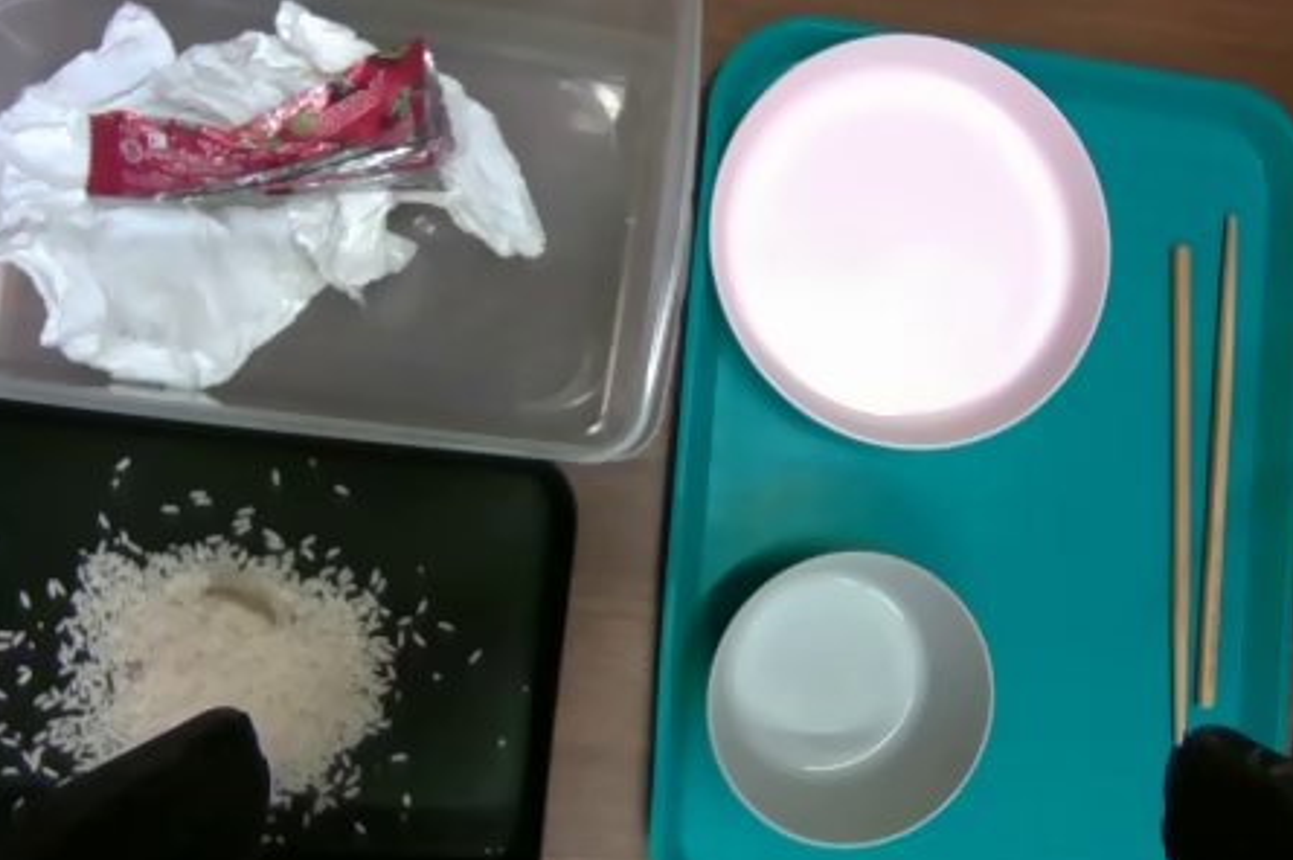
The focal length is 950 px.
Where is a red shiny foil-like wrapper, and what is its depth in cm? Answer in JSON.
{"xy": [358, 135], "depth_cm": 36.3}
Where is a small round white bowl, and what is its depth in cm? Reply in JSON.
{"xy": [849, 701], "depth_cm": 43.0}
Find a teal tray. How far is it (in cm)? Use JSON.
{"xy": [1024, 512], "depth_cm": 44.9}
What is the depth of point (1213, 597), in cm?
46.0
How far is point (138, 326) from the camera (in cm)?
37.3
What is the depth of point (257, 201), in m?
0.368
